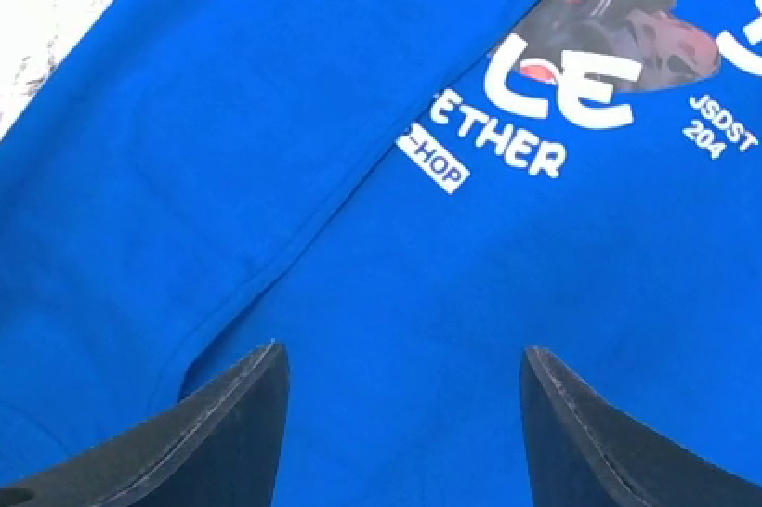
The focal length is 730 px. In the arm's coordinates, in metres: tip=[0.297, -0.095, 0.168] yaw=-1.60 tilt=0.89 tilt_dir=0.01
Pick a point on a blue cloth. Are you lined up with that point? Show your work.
Blue cloth: pixel (746, 240)
Spot straight below the gripper: (438, 323)
Error right in the image ≈ 0.124 m
Error up in the image ≈ 0.034 m
Image right, in the arm's axes = (cos(yaw), sin(yaw)) = (cos(-1.60), sin(-1.60)) = (-0.029, -1.000)
Image up, in the arm's axes = (-sin(yaw), cos(yaw)) = (1.000, -0.029)
Move = error right × image right + error up × image up = 0.124 × (-0.029, -1.000) + 0.034 × (1.000, -0.029) = (0.030, -0.125) m
Goal = tip + move = (0.297, -0.095) + (0.030, -0.125) = (0.327, -0.220) m
Length of the move = √(0.030² + (-0.125)²) = 0.129 m
Lined up (within 0.02 m)? 0.129 ≥ 0.02, so no
